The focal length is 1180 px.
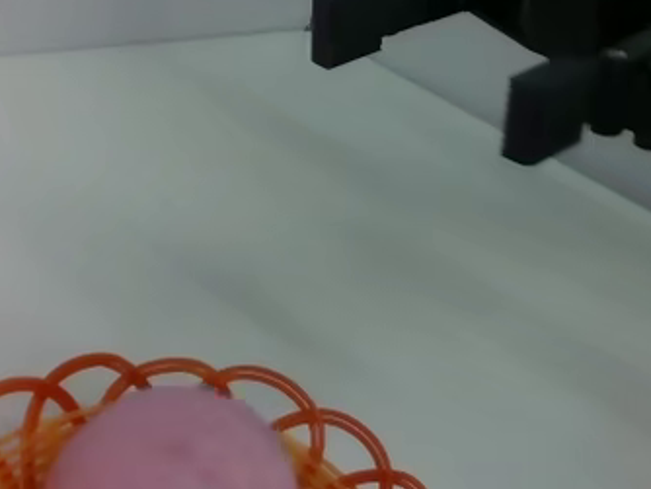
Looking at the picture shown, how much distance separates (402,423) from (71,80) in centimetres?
27.0

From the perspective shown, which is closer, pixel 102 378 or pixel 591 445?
pixel 102 378

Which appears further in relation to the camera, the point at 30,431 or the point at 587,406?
the point at 587,406

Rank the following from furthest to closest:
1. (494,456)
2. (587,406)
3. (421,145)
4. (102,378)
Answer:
(421,145) > (587,406) > (494,456) > (102,378)

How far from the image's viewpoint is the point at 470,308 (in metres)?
0.543

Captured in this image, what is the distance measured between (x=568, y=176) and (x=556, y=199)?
62mm

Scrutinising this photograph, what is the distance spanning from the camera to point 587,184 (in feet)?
2.601

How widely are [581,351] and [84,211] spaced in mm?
236

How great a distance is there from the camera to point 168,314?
43.2cm

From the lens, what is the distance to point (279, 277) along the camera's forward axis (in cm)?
49.5

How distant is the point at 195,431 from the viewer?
0.270 meters

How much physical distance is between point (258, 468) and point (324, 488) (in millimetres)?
46

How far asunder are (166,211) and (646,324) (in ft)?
0.852

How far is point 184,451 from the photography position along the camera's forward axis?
26.4cm

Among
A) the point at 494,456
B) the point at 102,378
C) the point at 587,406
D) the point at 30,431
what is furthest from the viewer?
the point at 587,406

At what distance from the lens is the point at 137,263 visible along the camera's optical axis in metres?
0.456

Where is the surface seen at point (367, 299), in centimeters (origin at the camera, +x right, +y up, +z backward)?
(1.8, -2.3, -50.9)

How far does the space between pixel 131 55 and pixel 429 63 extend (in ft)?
0.827

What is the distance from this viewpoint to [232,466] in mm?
264

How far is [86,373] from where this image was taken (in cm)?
38.1

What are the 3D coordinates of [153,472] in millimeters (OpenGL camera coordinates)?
(-38, -50, -259)

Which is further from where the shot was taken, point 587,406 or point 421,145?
point 421,145

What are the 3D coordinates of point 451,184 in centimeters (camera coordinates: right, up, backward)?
(7.2, 3.5, -68.4)
